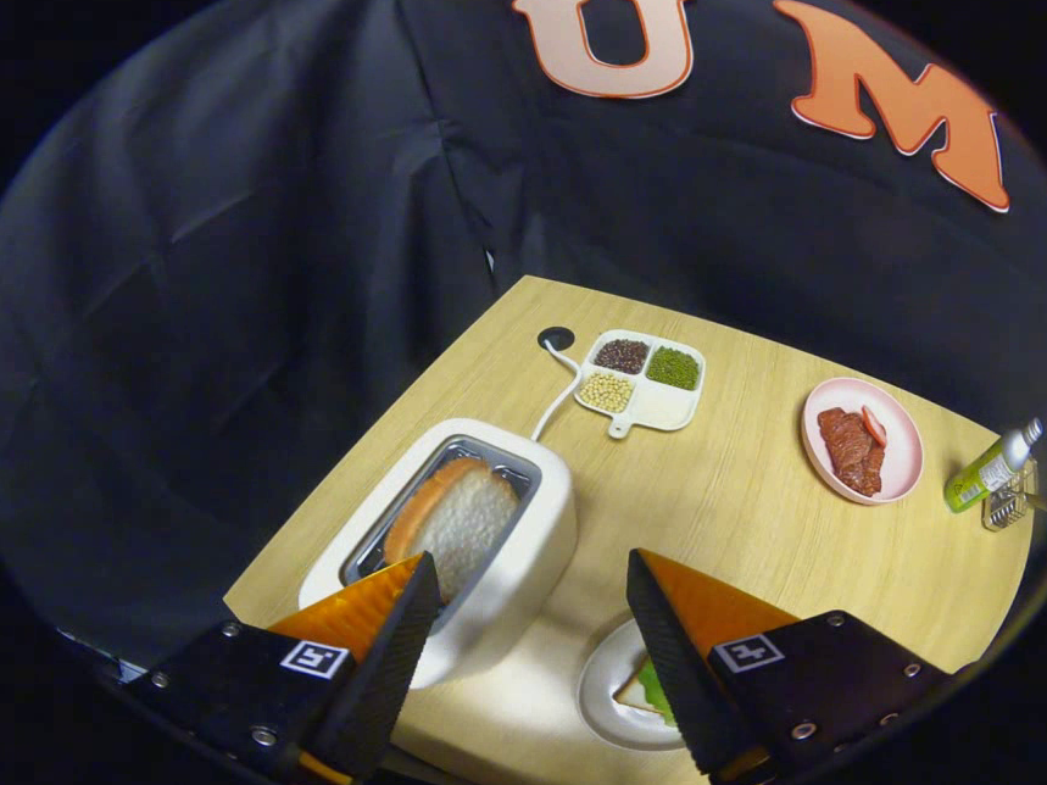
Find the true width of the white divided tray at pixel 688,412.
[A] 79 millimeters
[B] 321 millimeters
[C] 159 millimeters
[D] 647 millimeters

C

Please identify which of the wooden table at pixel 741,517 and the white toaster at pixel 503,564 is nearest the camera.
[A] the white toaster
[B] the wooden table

A

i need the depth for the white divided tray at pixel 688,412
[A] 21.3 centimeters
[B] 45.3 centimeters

B

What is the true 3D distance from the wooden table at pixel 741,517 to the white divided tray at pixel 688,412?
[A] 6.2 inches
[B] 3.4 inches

A

